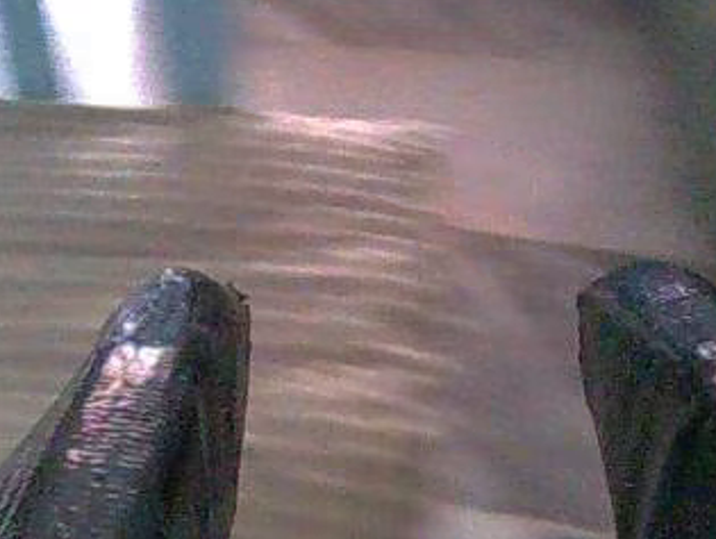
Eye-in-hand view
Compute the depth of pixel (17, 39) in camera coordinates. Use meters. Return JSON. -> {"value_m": 0.487}
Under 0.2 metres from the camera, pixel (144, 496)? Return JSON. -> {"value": true}
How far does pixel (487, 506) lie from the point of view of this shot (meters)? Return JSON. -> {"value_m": 0.731}
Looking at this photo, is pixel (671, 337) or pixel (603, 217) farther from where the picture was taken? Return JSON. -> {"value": "pixel (603, 217)"}
